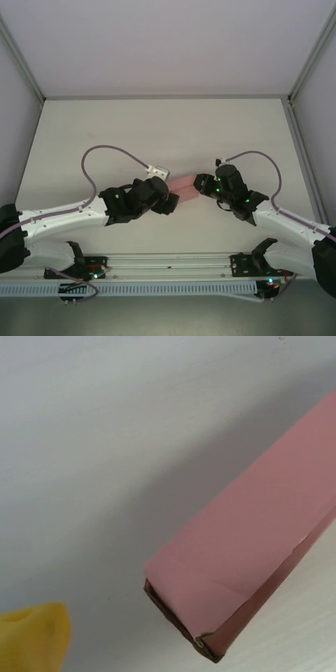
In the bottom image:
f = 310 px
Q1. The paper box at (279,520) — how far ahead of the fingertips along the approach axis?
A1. About 62 millimeters along the axis.

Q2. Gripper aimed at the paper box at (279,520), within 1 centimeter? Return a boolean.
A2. False

